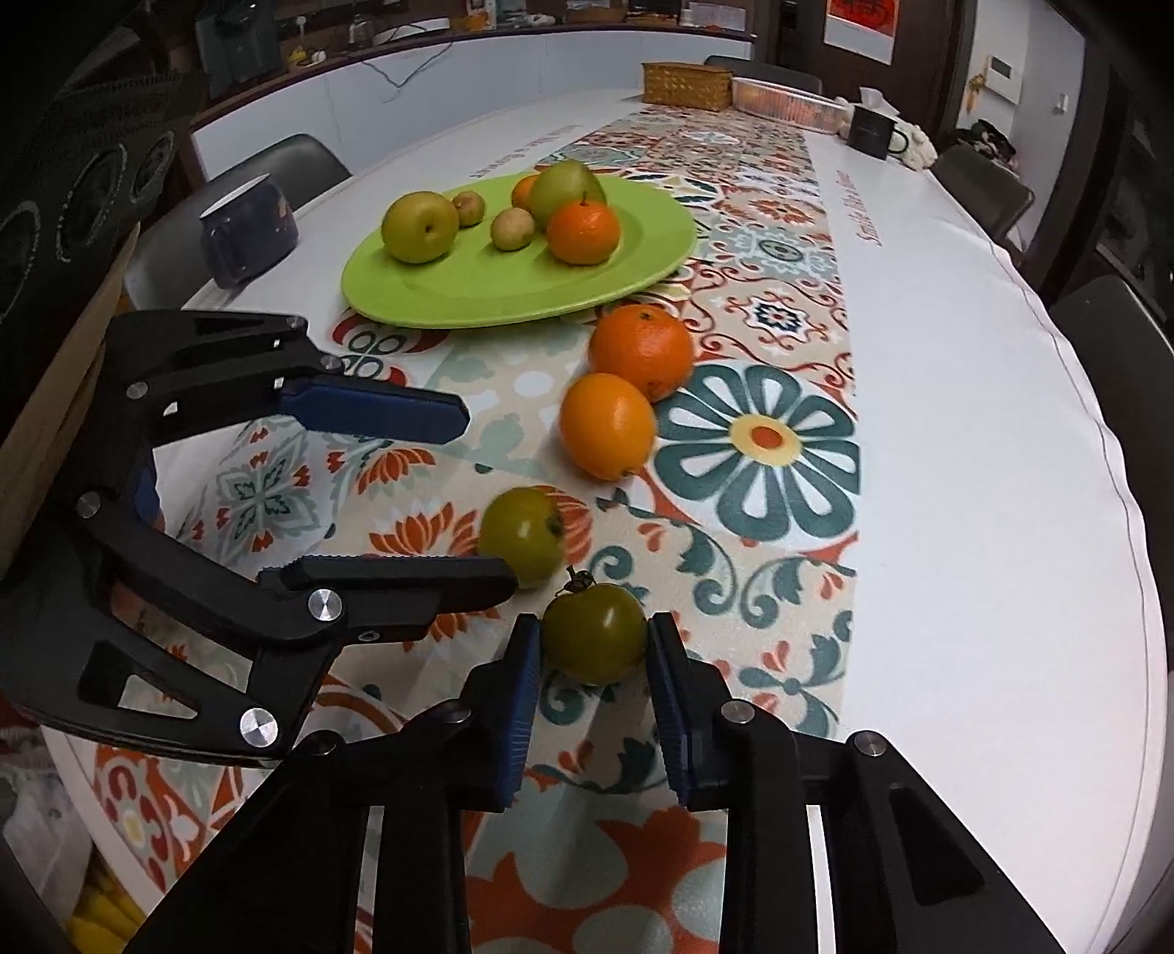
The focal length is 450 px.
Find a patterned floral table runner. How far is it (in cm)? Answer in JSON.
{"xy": [735, 528], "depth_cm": 15.0}
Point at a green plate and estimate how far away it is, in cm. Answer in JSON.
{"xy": [478, 286], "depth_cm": 22.3}
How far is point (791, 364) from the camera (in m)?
0.194
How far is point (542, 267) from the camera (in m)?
0.231
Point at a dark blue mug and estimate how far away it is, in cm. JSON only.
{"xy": [250, 230], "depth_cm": 25.0}
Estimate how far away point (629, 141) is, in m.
0.417
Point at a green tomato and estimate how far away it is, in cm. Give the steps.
Position in the image: (519, 525)
Opposite edges: (489, 505), (562, 564)
Size in pixels = sqrt((562 - 489)^2 + (564 - 505)^2) = 94 px
True size ≈ 2.7 cm
Depth = focal length * true size / size in pixels = 450 * 2.7 / 94 = 12.9 cm
